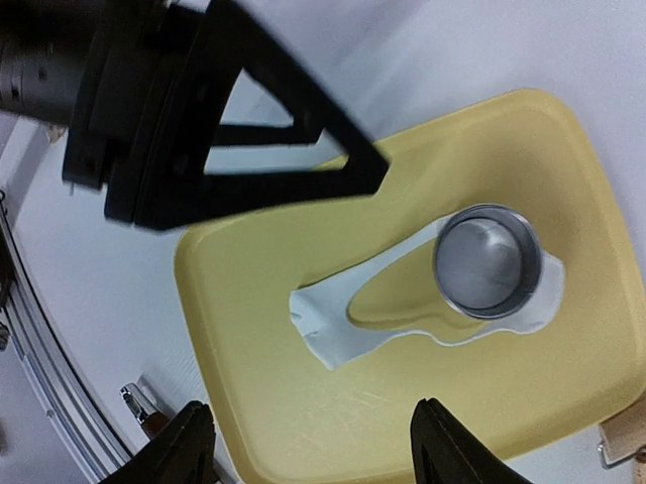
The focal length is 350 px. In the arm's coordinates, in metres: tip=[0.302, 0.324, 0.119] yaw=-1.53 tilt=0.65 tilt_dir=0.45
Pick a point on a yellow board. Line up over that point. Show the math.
Yellow board: pixel (299, 422)
Spot straight below the gripper: (376, 348)
Error right in the picture ≈ -0.053 m
Error up in the picture ≈ -0.057 m
Picture right, in the arm's axes = (cos(yaw), sin(yaw)) = (cos(-1.53), sin(-1.53)) = (0.041, -0.999)
Picture up, in the arm's axes = (-sin(yaw), cos(yaw)) = (0.999, 0.041)
Move = error right · picture right + error up · picture up = -0.053 · (0.041, -0.999) + (-0.057) · (0.999, 0.041) = (-0.059, 0.051) m
Goal = tip + move = (0.302, 0.324) + (-0.059, 0.051) = (0.243, 0.375) m
Distance to move = √((-0.059)² + 0.051²) = 0.078 m
Lined up to begin with (within 0.02 m)? 0.078 ≥ 0.02, so no
